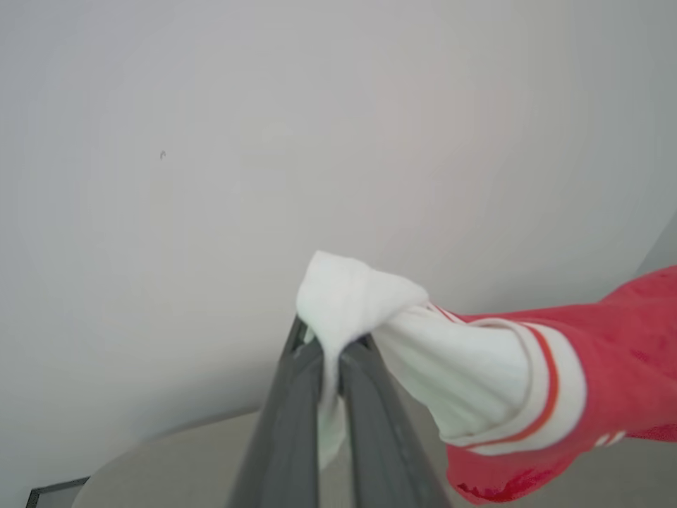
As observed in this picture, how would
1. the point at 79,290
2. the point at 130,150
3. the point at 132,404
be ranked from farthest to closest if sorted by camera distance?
1. the point at 132,404
2. the point at 79,290
3. the point at 130,150

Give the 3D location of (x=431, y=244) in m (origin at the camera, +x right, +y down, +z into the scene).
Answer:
(0.123, -0.012, 0.465)

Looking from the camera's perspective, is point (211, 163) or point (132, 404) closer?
point (211, 163)

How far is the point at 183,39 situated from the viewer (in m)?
0.276

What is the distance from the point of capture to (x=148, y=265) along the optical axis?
0.413 m

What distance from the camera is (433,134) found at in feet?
1.201

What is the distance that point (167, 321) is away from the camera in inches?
18.82

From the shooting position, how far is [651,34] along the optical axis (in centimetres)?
33.1

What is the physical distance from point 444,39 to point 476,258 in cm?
29.4

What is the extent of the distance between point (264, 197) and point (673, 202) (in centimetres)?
57.7

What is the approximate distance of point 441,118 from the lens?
0.356 m

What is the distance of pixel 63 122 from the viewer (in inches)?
11.72

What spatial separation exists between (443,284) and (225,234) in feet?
1.051

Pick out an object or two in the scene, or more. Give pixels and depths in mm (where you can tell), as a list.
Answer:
- white wall (161,176): 346 mm
- red sleeve (669,338)

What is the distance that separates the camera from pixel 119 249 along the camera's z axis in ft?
1.285

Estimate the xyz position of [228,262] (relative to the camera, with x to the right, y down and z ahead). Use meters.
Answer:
(-0.138, 0.012, 0.430)

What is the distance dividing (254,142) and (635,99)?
42.1cm

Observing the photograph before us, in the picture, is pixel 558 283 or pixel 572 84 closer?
pixel 572 84
